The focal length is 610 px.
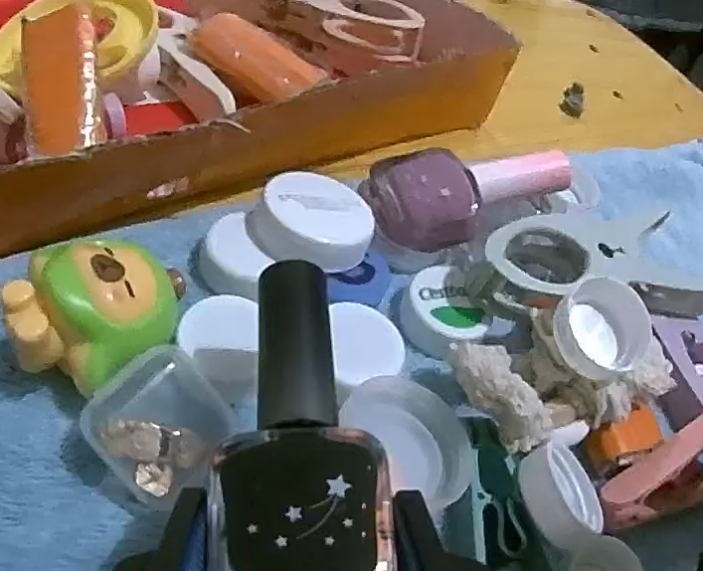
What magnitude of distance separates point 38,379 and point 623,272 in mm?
195

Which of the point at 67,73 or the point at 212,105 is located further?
the point at 212,105

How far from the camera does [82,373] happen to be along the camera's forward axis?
0.140 metres

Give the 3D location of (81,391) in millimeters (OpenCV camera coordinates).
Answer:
(-69, 26, 142)

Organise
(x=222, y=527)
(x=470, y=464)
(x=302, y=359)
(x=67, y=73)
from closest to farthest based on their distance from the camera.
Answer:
(x=222, y=527) < (x=302, y=359) < (x=470, y=464) < (x=67, y=73)

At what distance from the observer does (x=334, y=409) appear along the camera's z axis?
0.121 metres

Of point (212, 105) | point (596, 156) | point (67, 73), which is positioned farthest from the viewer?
point (596, 156)

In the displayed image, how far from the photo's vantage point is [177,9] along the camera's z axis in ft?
1.029

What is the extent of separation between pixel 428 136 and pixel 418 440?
0.172 metres

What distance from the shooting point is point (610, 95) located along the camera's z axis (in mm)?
416

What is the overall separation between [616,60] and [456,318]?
414 millimetres

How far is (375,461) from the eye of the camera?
0.359 ft

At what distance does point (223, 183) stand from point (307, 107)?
1.62 inches

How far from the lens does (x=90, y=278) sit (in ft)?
0.467

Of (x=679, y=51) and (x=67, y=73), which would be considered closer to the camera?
(x=67, y=73)

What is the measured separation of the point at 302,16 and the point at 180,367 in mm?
190

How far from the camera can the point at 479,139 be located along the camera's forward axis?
30.8 centimetres

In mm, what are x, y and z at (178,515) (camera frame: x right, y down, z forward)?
(-30, 40, 99)

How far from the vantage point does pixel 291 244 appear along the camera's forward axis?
0.185 metres

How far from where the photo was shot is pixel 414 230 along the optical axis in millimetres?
207

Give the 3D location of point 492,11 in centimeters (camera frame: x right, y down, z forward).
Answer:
(11.9, -22.8, 46.1)

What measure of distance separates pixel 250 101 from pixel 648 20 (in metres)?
1.181

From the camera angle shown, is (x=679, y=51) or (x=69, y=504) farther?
(x=679, y=51)
